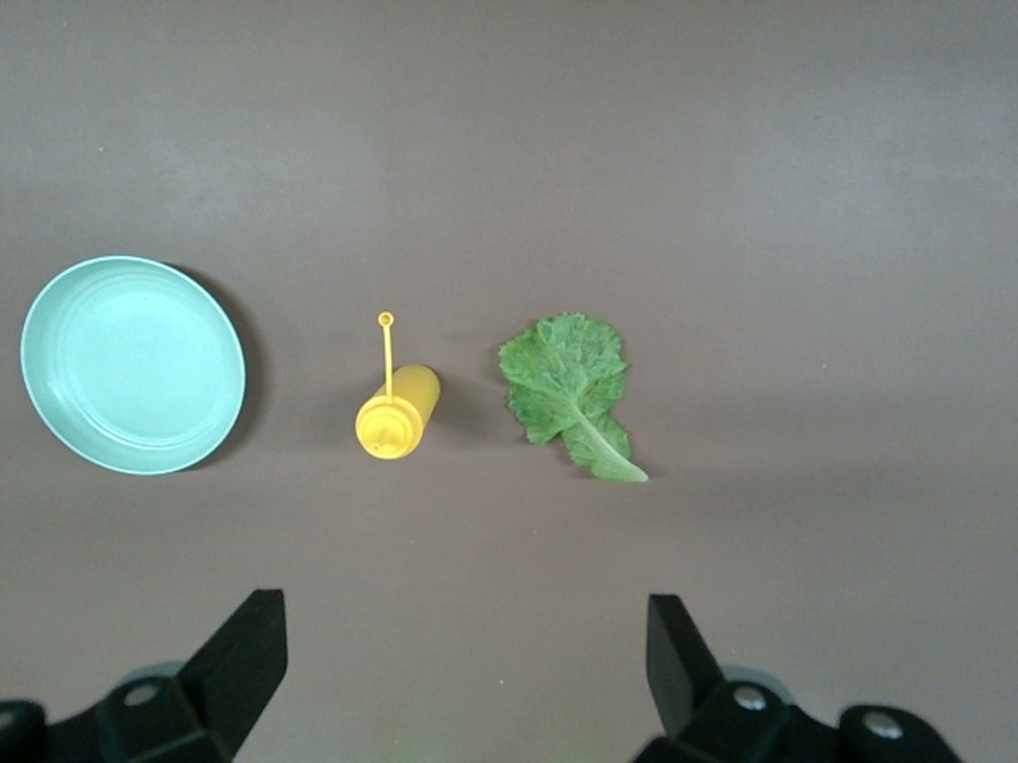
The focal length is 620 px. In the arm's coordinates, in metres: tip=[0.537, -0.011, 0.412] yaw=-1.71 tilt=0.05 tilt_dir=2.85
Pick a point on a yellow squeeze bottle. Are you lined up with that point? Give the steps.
Yellow squeeze bottle: pixel (393, 417)
Where the gripper would land: (500, 374)
Error right in the picture ~ -0.071 m
Error up in the picture ~ -0.006 m
Picture right, in the arm's axes = (cos(yaw), sin(yaw)) = (cos(-1.71), sin(-1.71)) = (-0.139, -0.990)
Picture up, in the arm's axes = (-sin(yaw), cos(yaw)) = (0.990, -0.139)
Move = error right * picture right + error up * picture up = -0.071 * (-0.139, -0.990) + (-0.006) * (0.990, -0.139) = (0.004, 0.071) m
Target = tip + move = (0.537, -0.011) + (0.004, 0.071) = (0.541, 0.060) m
Length of the move = sqrt(0.004**2 + 0.071**2) = 0.071 m
Lined up (within 0.02 m)? 0.071 >= 0.02, so no
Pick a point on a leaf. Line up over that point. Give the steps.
Leaf: pixel (563, 366)
Where the gripper would land: (500, 374)
Error right in the picture ~ 0.057 m
Error up in the picture ~ 0.009 m
Picture right, in the arm's axes = (cos(yaw), sin(yaw)) = (cos(-1.71), sin(-1.71)) = (-0.139, -0.990)
Picture up, in the arm's axes = (-sin(yaw), cos(yaw)) = (0.990, -0.139)
Move = error right * picture right + error up * picture up = 0.057 * (-0.139, -0.990) + 0.009 * (0.990, -0.139) = (0.001, -0.058) m
Target = tip + move = (0.537, -0.011) + (0.001, -0.058) = (0.538, -0.069) m
Length of the move = sqrt(0.001**2 + (-0.058)**2) = 0.058 m
Already lined up (within 0.02 m)? 0.058 >= 0.02, so no
